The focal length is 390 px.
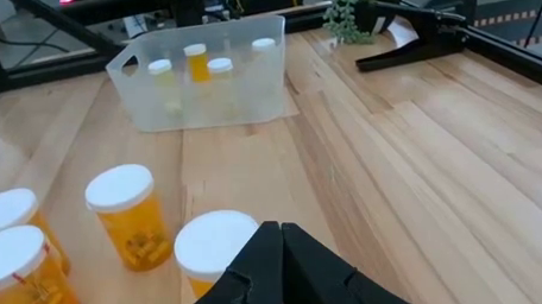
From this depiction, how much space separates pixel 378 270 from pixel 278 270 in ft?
0.64

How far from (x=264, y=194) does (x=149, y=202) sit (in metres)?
0.11

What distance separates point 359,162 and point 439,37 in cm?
26.9

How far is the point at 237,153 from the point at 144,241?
15.2 centimetres

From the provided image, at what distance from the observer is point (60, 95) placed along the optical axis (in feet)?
1.97

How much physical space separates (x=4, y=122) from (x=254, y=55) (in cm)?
39.2

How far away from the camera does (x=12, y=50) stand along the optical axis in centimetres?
70.6

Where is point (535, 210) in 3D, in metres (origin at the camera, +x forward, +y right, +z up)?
(0.281, 0.187, -0.042)

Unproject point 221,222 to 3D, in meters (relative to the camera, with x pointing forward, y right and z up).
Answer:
(0.205, -0.027, -0.038)

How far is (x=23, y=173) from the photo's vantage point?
0.41 meters

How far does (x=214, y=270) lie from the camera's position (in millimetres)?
179

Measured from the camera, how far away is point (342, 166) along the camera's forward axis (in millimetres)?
351

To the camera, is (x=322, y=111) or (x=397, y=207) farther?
(x=322, y=111)

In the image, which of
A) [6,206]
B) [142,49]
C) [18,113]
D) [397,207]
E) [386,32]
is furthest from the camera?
[386,32]

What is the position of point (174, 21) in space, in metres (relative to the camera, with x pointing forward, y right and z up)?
(0.671, -0.170, 0.227)

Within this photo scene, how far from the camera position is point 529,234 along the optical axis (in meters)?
0.26

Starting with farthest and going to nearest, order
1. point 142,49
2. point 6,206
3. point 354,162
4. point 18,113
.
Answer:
point 18,113, point 142,49, point 354,162, point 6,206

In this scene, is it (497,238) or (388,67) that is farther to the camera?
(388,67)

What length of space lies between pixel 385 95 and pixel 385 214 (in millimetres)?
203

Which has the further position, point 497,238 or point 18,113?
point 18,113

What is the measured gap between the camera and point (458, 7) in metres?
0.61

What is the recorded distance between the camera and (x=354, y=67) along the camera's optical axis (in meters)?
0.54

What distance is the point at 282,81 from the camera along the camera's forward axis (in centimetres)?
42.2
